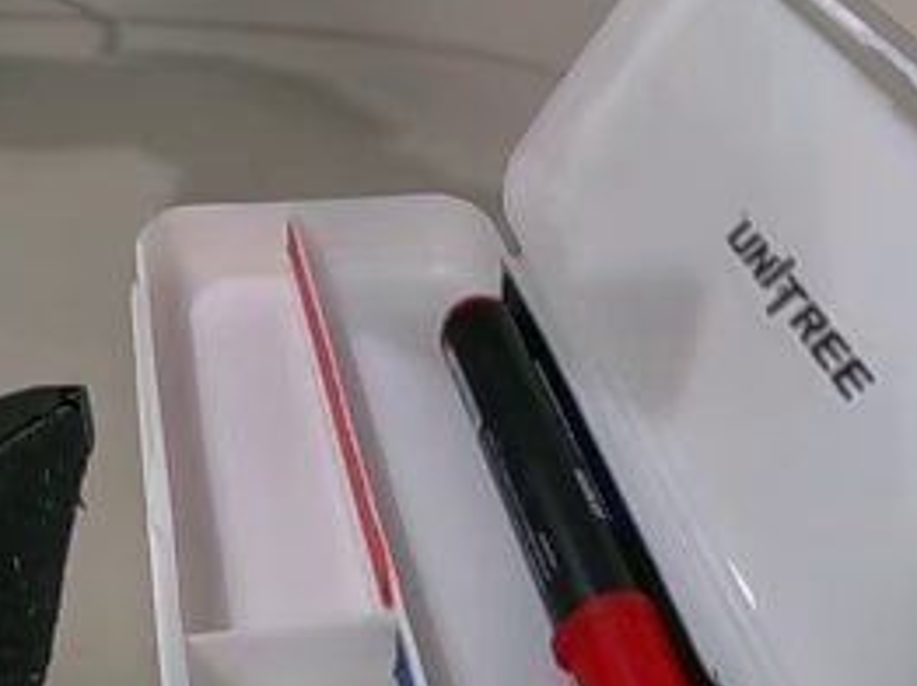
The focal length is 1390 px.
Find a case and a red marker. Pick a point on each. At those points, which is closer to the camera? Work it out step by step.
Case: at (796, 274), depth ~ 25.1 cm
Red marker: at (607, 642), depth ~ 22.4 cm
Compare the depths: 22.4 < 25.1
Closer: red marker
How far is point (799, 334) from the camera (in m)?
0.24
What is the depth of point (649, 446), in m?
0.27
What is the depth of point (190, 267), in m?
0.33
